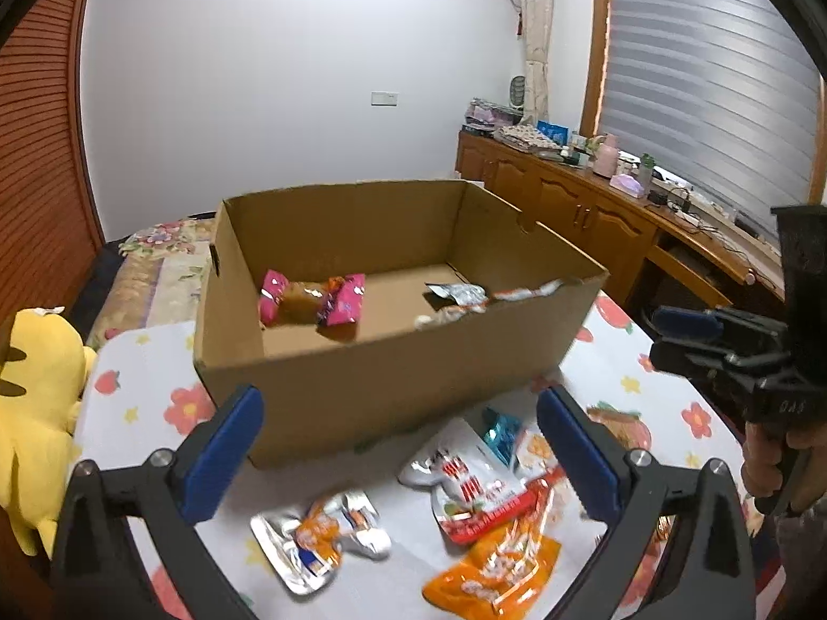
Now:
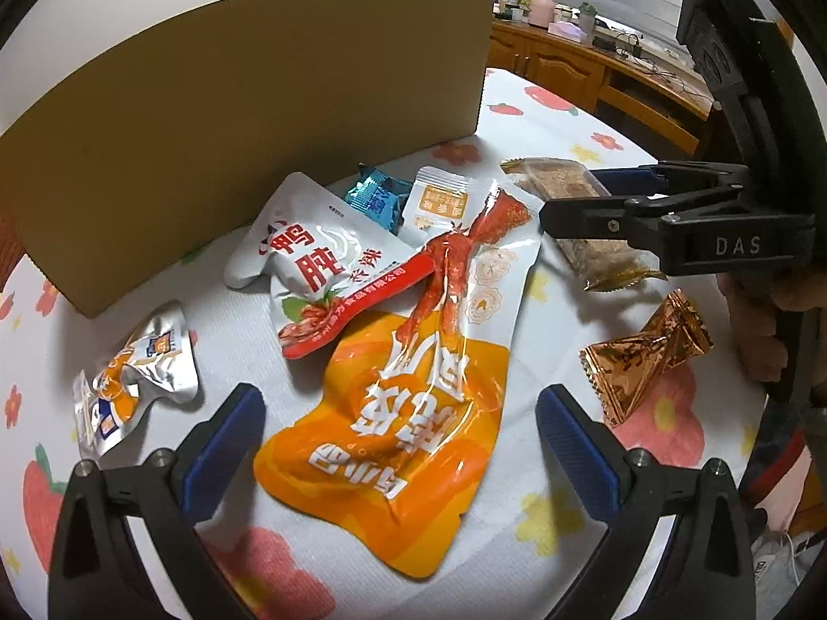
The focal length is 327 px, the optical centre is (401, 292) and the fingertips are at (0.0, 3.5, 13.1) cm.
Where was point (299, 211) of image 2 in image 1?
[458, 446]
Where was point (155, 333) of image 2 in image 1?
[344, 506]
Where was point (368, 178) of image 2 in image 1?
[497, 423]
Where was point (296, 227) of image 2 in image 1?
[457, 458]
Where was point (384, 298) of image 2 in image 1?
[509, 516]
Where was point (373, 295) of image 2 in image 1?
[504, 515]
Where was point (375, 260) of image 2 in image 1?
[501, 487]
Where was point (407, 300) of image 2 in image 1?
[516, 514]
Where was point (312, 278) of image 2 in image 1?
[468, 496]
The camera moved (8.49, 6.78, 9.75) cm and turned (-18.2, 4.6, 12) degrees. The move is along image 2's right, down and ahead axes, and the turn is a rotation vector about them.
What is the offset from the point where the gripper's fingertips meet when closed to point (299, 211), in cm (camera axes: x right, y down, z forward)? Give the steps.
In image 1: (458, 446)
Lens distortion: too large to triangulate
Depth by eye ≈ 14.0 cm
Right of the camera ≈ -4.6 cm
Down from the camera ≈ -3.7 cm
Offset = (right, down, depth) - fingertips = (-4.6, -3.7, 14.0) - (0.0, 3.5, 13.1) = (-4.6, -7.2, 0.9) cm
Would the fingertips close on that exact spot? no
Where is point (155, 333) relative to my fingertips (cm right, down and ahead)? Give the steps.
In image 1: (344, 506)
Lens distortion: too large to triangulate
Depth by eye ≈ 11.7 cm
Right of the camera ≈ -11.2 cm
Down from the camera ≈ 1.8 cm
Offset = (right, down, depth) - fingertips = (-11.2, 1.8, 11.7) - (0.0, 3.5, 13.1) = (-11.2, -1.7, -1.4) cm
Would the fingertips close on that exact spot? no
